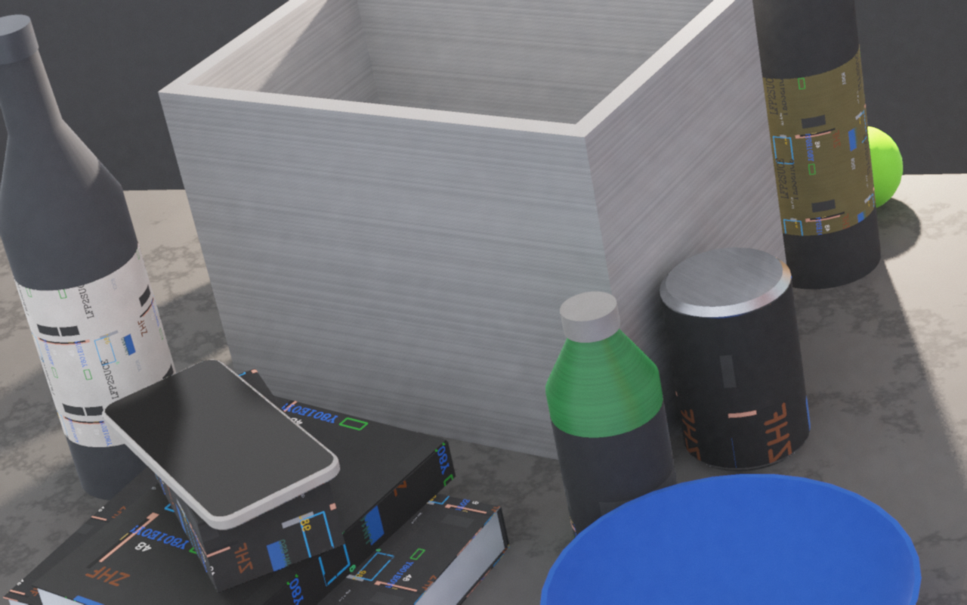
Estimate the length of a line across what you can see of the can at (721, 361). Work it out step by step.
Real span ≈ 7.2 cm
Edge pixels: (672, 368), (800, 350)
Span in pixels = √((800 - 672)² + (368 - 350)²) = 129 px
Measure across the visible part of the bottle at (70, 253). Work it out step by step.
Real span ≈ 7.4 cm
Edge pixels: (12, 272), (135, 233)
Span in pixels = √((135 - 12)² + (272 - 233)²) = 129 px
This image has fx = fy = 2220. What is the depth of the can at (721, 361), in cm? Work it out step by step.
Depth = focal length × real span / span in pixels = 2220 × 7.2 / 129 = 123.9 cm
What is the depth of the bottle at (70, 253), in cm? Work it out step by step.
Depth = focal length × real span / span in pixels = 2220 × 7.4 / 129 = 127.3 cm
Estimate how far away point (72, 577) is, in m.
1.204
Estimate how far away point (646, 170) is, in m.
1.240
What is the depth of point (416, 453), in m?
1.249
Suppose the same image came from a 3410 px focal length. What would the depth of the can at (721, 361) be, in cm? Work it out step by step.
Depth = focal length × real span / span in pixels = 3410 × 7.2 / 129 = 190.3 cm
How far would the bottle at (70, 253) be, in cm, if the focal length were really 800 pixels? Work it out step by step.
Depth = focal length × real span / span in pixels = 800 × 7.4 / 129 = 45.9 cm
